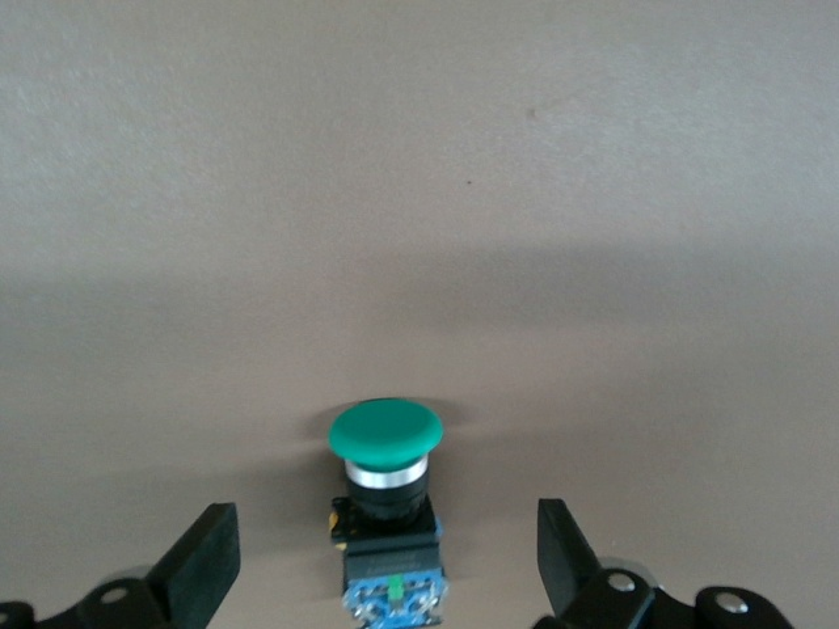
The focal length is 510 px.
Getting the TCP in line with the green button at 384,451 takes 2mm left and 20mm up.
